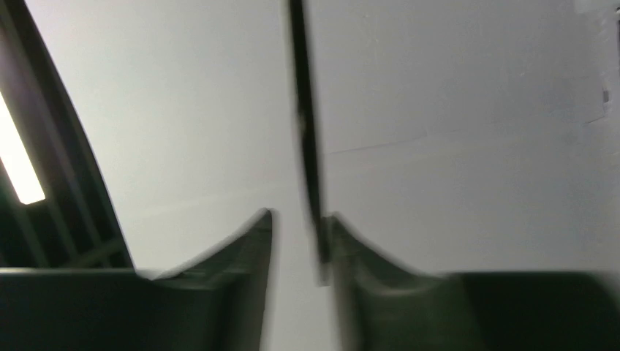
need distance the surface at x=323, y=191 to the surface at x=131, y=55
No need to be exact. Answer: 446 mm
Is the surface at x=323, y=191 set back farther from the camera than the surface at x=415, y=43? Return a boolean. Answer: true
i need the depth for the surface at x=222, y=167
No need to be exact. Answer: 608 mm
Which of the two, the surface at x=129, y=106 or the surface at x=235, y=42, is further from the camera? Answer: the surface at x=129, y=106
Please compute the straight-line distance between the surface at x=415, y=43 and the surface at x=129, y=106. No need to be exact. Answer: 544 mm
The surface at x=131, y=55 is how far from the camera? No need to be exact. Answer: 598 mm
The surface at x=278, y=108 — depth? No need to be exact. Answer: 551 mm
